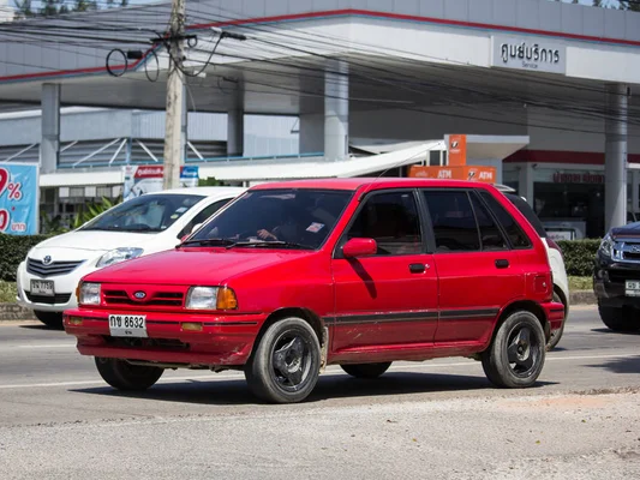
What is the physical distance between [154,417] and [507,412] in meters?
2.39

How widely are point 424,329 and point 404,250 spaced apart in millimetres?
635

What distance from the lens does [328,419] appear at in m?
8.45

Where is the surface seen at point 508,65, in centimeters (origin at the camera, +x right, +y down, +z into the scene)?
(705, -654, 4941)

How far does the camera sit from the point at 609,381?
11.8 metres

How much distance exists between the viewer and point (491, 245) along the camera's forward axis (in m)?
10.7

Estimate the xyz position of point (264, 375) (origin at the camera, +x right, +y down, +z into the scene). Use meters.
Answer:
(-0.38, 0.94, 9.14)

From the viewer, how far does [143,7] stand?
165 feet

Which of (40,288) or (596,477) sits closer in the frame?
(596,477)

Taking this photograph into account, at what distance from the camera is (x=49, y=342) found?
15.4 metres

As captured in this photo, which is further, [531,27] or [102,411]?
[531,27]

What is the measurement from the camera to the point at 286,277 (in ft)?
30.5

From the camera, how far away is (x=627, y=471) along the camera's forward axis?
703 centimetres

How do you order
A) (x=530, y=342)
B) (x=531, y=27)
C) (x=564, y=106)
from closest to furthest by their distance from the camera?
(x=530, y=342), (x=531, y=27), (x=564, y=106)

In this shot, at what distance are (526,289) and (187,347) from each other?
3.09 meters

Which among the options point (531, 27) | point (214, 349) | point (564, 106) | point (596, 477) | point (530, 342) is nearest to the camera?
point (596, 477)

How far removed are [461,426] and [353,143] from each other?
43.6 m

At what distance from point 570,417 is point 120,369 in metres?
3.42

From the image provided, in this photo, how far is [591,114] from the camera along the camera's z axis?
5988 cm

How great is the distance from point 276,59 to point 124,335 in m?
39.9

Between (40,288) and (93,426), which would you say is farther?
(40,288)

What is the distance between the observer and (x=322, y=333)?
9.59m

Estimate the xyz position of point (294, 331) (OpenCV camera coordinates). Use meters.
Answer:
(-0.18, 0.65, 9.32)
